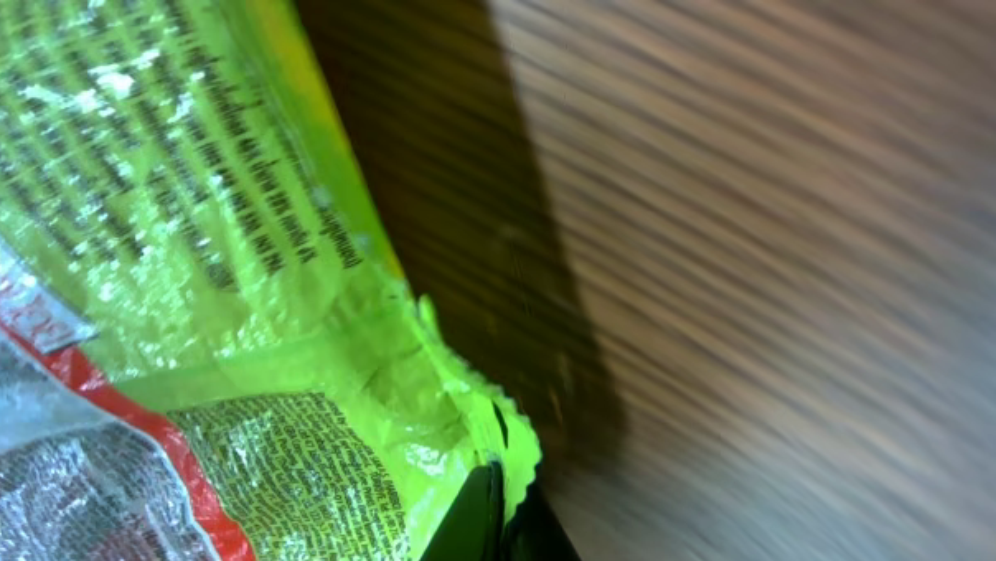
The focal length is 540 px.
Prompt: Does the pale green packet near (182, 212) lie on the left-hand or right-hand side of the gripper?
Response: left

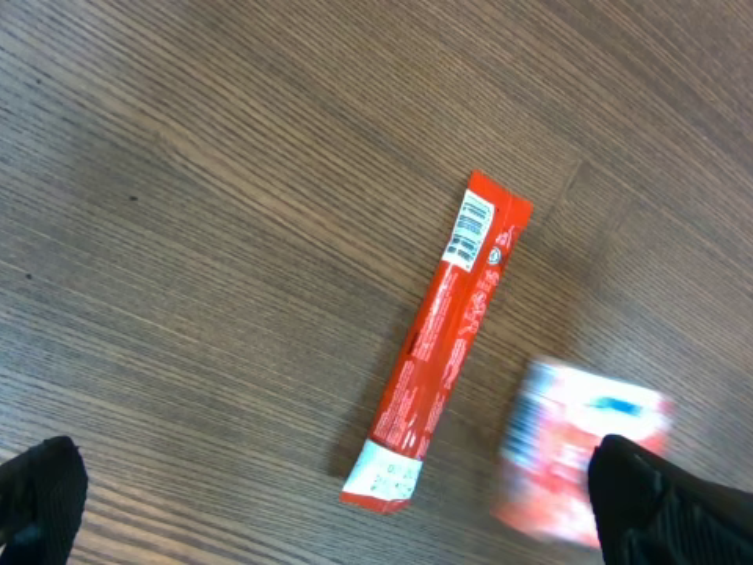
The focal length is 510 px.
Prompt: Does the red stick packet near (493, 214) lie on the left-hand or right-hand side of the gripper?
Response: right

